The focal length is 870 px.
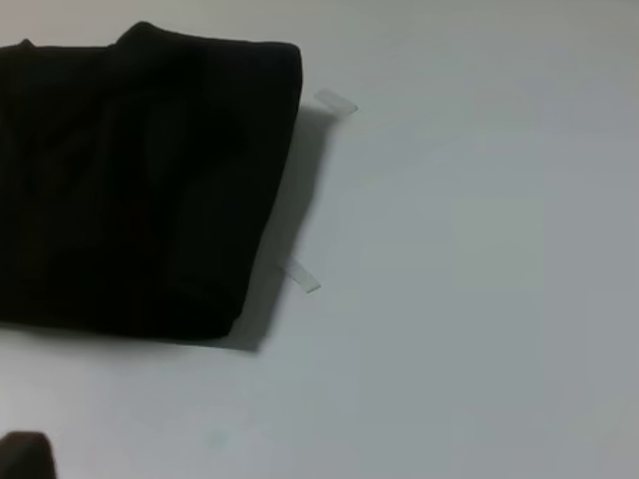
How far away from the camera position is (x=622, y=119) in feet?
1.841

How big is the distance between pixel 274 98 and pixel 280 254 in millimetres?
98

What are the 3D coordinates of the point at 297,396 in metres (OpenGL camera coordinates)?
(-0.011, -0.078, -0.433)

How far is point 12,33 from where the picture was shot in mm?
644

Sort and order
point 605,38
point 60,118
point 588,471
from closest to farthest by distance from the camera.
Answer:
1. point 588,471
2. point 60,118
3. point 605,38

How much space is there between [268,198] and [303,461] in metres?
0.150

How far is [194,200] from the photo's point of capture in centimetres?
48.3

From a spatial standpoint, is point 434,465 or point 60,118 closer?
point 434,465

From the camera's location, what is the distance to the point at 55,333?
0.466m

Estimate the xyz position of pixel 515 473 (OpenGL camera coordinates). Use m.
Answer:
(0.091, -0.109, -0.399)

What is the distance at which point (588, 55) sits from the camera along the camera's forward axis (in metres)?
0.607

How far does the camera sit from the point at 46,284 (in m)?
0.465

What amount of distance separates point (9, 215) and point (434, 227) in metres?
0.235

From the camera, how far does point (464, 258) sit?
488 millimetres

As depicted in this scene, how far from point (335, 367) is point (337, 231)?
0.309ft

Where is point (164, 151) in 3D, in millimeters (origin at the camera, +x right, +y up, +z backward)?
(-85, 48, -484)

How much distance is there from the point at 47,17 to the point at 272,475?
1.340 ft

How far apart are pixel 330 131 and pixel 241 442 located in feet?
0.742

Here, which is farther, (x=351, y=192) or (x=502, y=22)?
(x=502, y=22)

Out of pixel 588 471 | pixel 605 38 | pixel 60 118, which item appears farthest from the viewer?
pixel 605 38

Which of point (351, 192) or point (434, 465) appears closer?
point (434, 465)

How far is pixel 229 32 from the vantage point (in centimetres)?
63.9

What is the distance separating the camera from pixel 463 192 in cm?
52.3
